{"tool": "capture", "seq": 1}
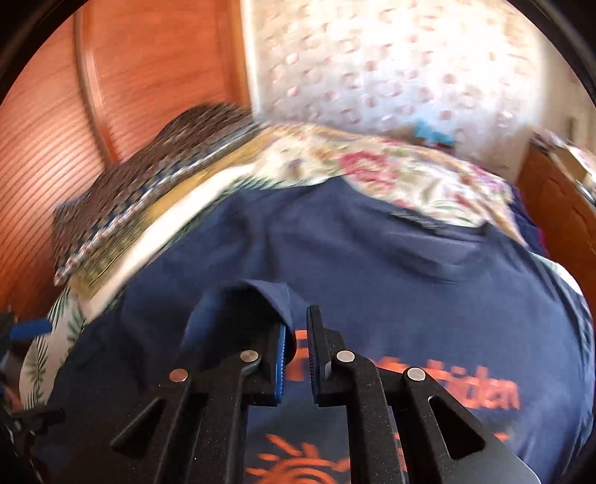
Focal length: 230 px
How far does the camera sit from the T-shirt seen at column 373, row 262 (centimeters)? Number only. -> 16.5
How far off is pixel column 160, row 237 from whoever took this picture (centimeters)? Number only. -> 18.7
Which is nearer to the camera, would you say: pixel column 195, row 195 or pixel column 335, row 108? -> pixel column 195, row 195
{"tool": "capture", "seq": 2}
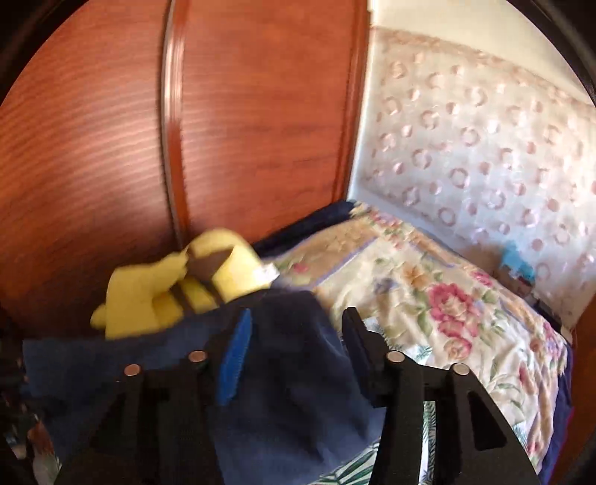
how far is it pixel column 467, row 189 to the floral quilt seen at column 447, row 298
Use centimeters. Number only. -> 99.6
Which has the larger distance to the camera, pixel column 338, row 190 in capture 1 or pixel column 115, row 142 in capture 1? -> pixel column 115, row 142 in capture 1
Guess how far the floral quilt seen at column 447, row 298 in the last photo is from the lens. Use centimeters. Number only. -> 71.1
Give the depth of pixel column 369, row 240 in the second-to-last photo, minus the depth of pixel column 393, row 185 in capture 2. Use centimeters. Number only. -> -148.1
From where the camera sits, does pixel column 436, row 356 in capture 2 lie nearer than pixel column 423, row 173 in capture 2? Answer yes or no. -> yes
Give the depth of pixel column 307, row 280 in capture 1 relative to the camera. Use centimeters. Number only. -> 15.8
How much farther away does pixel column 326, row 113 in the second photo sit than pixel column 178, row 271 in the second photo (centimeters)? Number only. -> 34.0
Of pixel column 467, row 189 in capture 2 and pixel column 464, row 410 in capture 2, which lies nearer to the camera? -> pixel column 464, row 410 in capture 2
